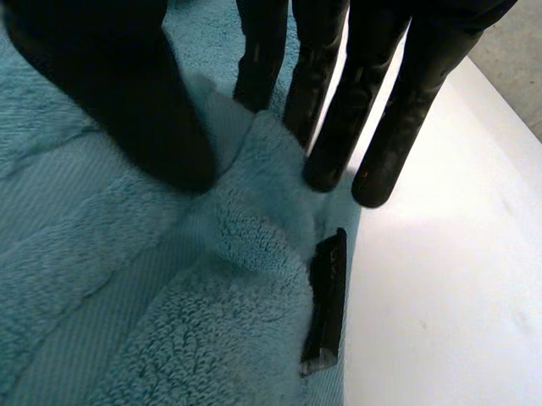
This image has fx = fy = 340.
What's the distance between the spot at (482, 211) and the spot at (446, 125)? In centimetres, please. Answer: 10.4
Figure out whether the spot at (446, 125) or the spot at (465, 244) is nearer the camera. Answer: spot at (465, 244)
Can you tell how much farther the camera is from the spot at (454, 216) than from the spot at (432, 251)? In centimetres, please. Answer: 3.2
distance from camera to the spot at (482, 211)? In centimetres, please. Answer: 25.5
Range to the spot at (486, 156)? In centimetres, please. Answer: 32.6
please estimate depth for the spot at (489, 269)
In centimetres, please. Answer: 21.6
